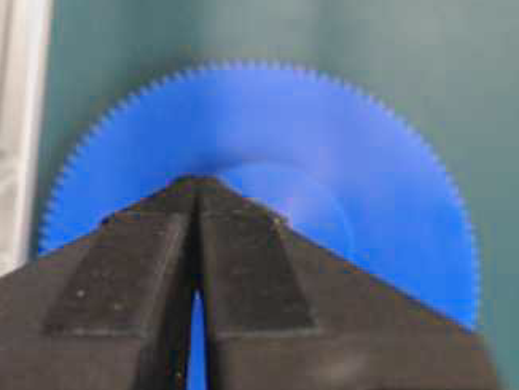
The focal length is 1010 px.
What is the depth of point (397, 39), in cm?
40.1
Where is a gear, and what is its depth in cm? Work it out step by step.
Location: (296, 139)
Edges: (80, 144), (465, 211)
Size in pixels = √((465 - 80)² + (211 - 144)²) = 391 px
Actual size ≈ 14.0 cm
Depth = focal length × actual size / size in pixels = 1010 × 14.0 / 391 = 36.2 cm
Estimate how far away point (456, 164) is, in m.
0.38
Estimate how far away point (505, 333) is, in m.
0.35
